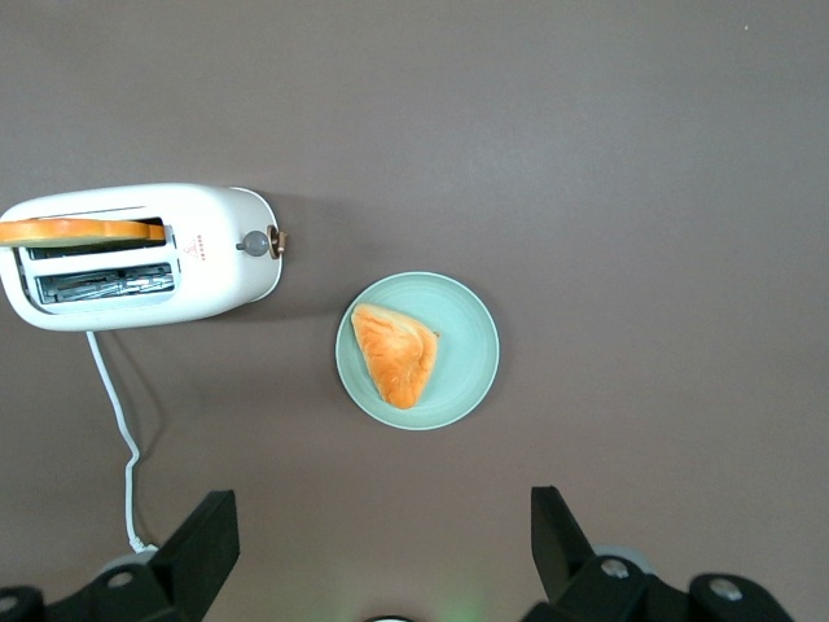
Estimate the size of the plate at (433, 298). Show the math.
Real size ≈ 20.1 cm
Edges: (336, 351), (499, 351)
Size in the image = 499 - 336 = 163 px
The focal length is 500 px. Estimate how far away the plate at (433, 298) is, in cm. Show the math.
Distance = focal length · real size / size in the image = 500 · 20.1 / 163 = 61.7 cm
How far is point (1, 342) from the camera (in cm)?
63.0
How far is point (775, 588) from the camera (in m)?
0.69
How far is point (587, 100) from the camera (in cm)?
57.9
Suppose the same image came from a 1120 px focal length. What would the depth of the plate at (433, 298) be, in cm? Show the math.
Distance = focal length · real size / size in the image = 1120 · 20.1 / 163 = 138.1 cm
